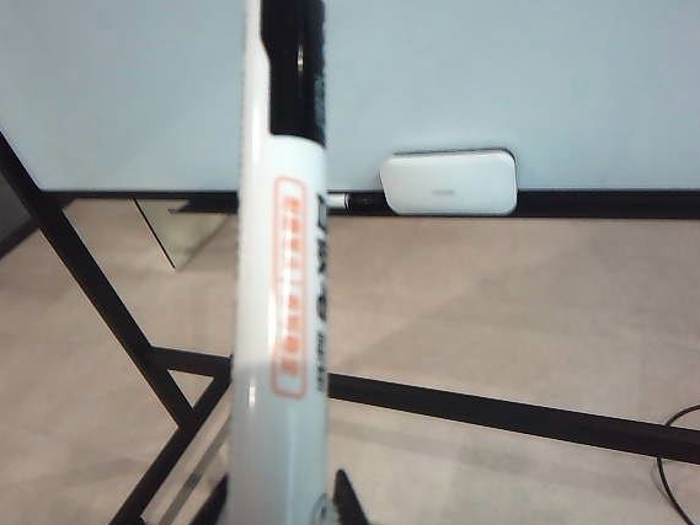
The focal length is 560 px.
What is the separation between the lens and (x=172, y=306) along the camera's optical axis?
1794 mm

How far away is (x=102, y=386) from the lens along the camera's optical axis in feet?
5.188

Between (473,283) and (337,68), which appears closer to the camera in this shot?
(337,68)

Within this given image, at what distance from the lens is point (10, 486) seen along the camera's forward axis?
1365 mm

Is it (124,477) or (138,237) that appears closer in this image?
(124,477)

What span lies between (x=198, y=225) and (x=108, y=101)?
1.430 meters

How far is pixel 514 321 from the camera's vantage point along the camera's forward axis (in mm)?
1354

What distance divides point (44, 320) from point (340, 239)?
1083mm

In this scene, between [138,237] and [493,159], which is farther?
[138,237]

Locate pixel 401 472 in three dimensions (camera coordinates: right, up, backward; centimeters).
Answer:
(10.2, -41.8, -111.4)

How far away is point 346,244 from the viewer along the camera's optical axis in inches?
71.43

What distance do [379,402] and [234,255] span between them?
3.970 feet

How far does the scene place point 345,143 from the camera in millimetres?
584

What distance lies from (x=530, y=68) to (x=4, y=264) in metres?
2.585

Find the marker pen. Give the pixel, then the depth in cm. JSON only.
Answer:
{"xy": [283, 277], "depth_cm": 8.3}

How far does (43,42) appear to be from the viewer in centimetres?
66.7

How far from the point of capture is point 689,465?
98.1cm

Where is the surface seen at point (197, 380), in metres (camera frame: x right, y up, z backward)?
(-0.409, -0.316, -1.493)
